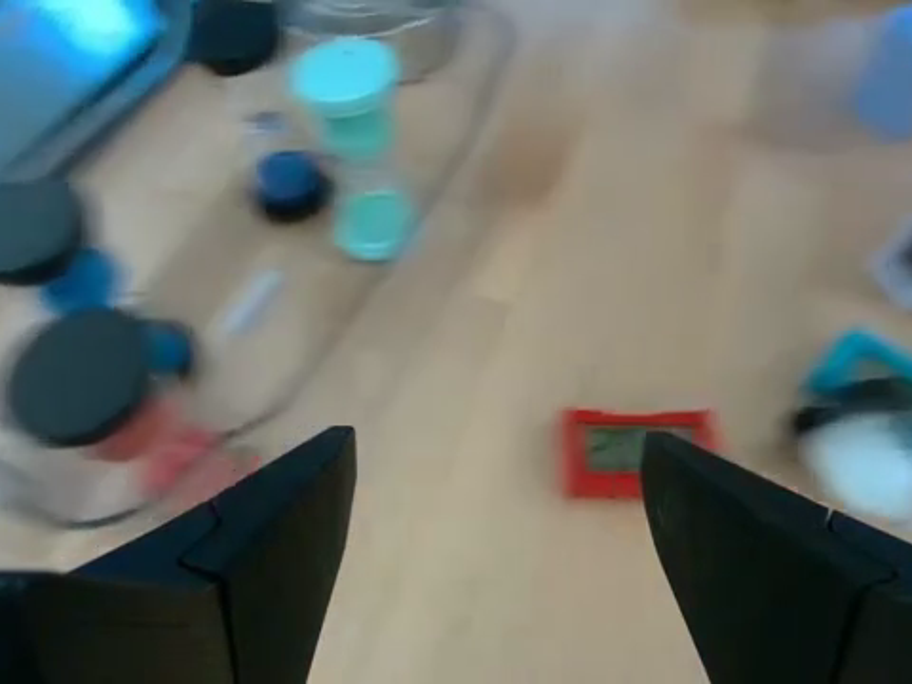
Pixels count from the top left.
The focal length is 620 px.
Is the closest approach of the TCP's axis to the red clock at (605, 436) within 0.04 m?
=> No.
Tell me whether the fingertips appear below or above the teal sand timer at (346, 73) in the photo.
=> Below.
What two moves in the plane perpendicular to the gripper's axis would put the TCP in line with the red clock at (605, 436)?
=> 59 mm to the right; 66 mm down.
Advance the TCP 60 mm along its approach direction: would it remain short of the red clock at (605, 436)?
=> Yes.
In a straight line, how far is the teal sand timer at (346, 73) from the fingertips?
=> 203 mm.
